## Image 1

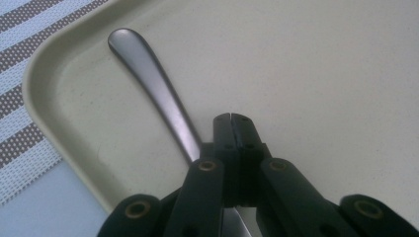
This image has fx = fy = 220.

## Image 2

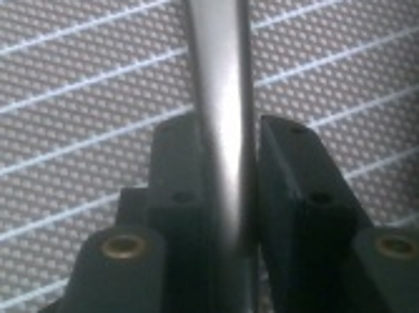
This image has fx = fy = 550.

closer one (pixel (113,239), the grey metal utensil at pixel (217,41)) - pixel (113,239)
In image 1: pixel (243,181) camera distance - 0.08 m
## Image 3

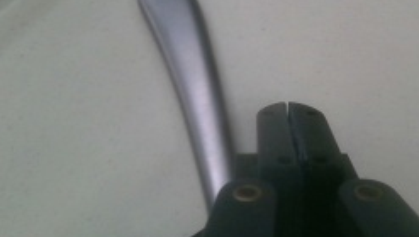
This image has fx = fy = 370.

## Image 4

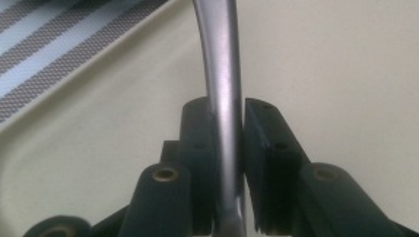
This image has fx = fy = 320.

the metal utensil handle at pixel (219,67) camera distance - 0.10 m
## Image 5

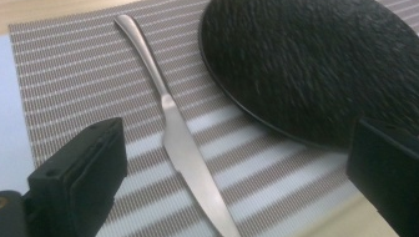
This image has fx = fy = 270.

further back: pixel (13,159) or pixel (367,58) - pixel (367,58)
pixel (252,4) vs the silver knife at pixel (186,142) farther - pixel (252,4)
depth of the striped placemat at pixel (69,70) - 0.22 m
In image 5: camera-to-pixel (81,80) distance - 0.21 m
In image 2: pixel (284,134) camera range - 0.09 m
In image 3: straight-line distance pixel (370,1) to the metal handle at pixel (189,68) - 0.07 m
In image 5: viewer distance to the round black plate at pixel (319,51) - 0.25 m
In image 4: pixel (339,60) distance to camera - 0.19 m
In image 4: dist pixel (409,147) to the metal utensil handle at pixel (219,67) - 0.14 m
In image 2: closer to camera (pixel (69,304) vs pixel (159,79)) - pixel (69,304)
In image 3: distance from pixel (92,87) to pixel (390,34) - 0.10 m
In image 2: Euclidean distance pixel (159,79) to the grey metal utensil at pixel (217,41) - 0.02 m
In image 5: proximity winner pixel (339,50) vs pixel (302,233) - pixel (302,233)
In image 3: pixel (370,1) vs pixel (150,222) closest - pixel (150,222)
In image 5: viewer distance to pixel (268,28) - 0.25 m
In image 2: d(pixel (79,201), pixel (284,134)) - 0.05 m
